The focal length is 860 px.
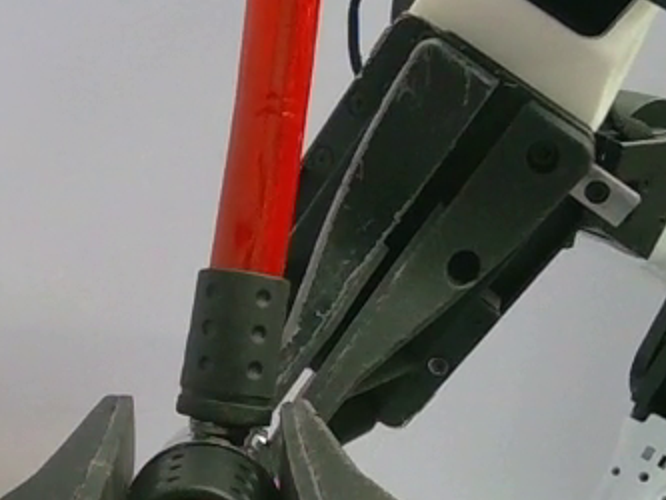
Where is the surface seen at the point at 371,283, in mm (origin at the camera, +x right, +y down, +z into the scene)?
(9, 8, 217)

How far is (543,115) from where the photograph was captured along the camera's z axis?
0.220m

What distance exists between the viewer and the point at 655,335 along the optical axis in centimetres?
54.0

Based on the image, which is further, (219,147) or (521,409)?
(521,409)

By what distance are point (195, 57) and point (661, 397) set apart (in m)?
0.442

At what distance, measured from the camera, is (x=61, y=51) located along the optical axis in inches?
28.24

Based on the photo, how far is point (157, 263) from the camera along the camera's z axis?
2.557 feet

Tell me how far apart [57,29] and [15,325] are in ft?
0.915

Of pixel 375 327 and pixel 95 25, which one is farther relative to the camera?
pixel 95 25

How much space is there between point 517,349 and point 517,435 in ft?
0.304

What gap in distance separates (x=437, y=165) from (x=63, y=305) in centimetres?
63.5

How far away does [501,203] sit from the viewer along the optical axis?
220mm

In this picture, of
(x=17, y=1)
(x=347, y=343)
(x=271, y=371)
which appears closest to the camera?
(x=271, y=371)

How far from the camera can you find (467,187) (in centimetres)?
21.9

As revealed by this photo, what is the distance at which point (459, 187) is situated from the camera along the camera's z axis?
224 millimetres

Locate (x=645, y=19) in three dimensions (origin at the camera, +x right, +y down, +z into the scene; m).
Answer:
(0.078, -0.058, 0.234)

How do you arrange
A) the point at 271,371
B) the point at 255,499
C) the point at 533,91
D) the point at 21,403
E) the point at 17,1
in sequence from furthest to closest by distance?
1. the point at 21,403
2. the point at 17,1
3. the point at 533,91
4. the point at 271,371
5. the point at 255,499

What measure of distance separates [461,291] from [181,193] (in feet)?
1.876

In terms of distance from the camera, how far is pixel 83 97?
0.730 m

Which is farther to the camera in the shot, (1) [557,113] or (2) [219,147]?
(2) [219,147]

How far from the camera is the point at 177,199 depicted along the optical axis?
2.501 ft

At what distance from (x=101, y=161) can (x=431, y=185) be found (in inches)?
22.74

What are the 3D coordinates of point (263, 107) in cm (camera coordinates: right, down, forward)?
(-1.2, -2.4, 14.5)
